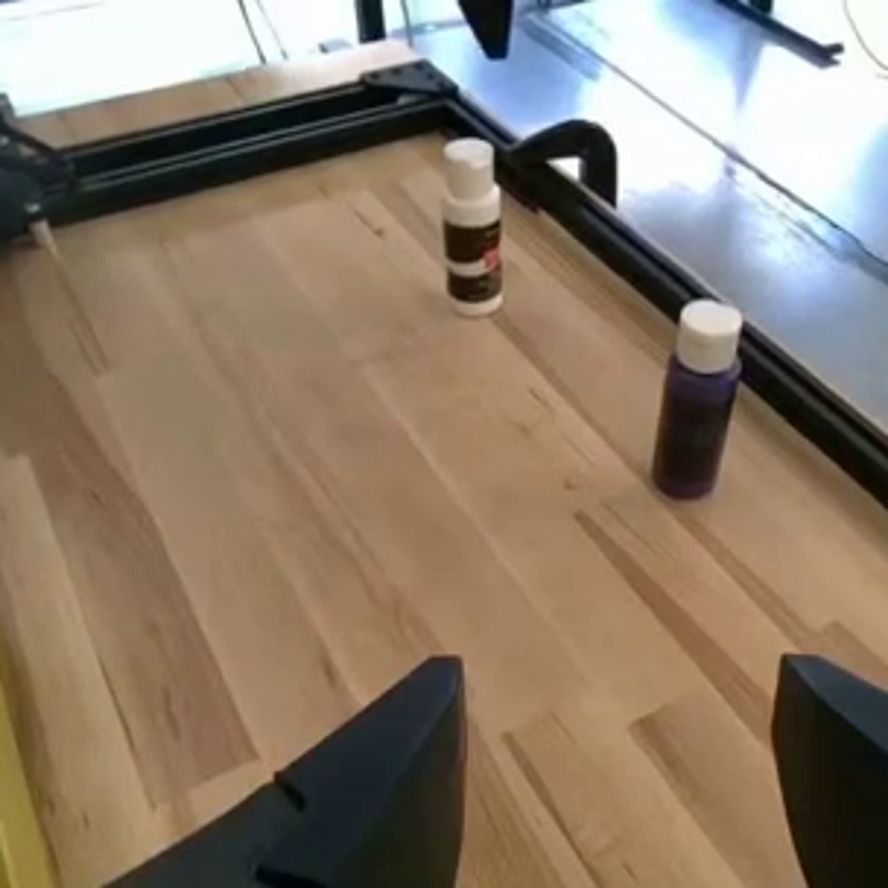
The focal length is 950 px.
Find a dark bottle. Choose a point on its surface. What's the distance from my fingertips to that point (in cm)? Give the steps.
Where the fingertips would meet: pixel (637, 686), depth ≈ 10.9 cm
Dark bottle: pixel (705, 366), depth ≈ 42.0 cm
Forward = object depth - fingertip depth = 42.0 - 10.9 = 31.1 cm
Right of the fingertips ≈ 6.0 cm
Down from the fingertips ≈ -8.9 cm
Distance = sqrt(forward^2 + right^2 + down^2) = sqrt(31.1^2 + 6.0^2 + (-8.9)^2) = 32.9 cm
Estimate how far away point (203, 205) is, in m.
0.664
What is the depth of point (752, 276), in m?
2.153
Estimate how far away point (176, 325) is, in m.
0.568
